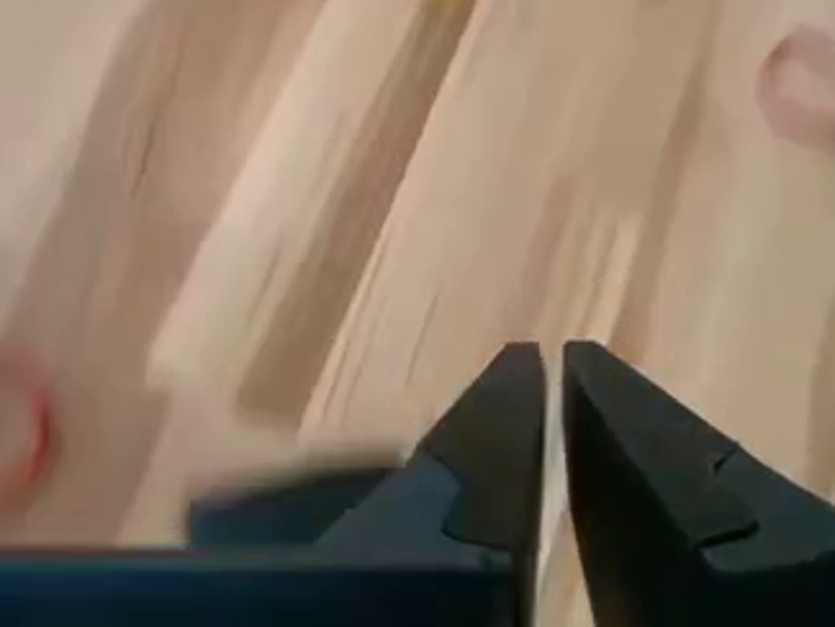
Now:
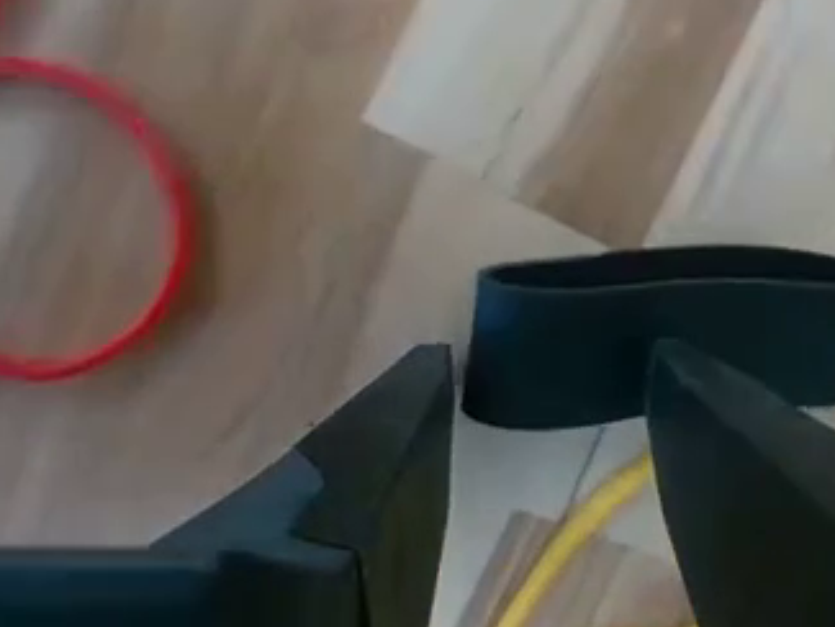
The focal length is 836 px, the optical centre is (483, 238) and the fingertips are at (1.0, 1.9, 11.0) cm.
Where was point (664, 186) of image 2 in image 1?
[307, 407]
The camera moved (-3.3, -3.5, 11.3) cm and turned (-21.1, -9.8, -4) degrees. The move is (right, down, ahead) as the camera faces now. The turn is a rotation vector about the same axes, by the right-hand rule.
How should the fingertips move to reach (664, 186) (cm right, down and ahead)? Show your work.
Same point in image 1: (307, 407)
Lens distortion: small
Corrected for the turn = (307, 407) rotated by (21.1, 9.8, 4) degrees = (454, 87)
Parallax in x = 454 - 664 = -210 px
Pixels from centre = 454 - 483 = -29 px
Depth = (focal length * move right - pixels from centre * move ahead) / parallax = (836 * (-3.3) - (-29) * 11.3) / (-210) = (-2758.8 - (-327.7)) / (-210) = -2431.1 / (-210) = 11.6 cm
Right of the camera = (x - centre x) * depth / focal length = (664 - 483) * 11.6 / 836 = 2.5 cm
Down from the camera = (y - centre y) * depth / focal length = (186 - 238) * 11.6 / 836 = -0.7 cm
From the fingertips = (right, down, depth) - fingertips = (2.5, -0.7, 11.6) - (1.0, 1.9, 11.0) = (1.5, -2.6, 0.6) cm
Between the fingers? no
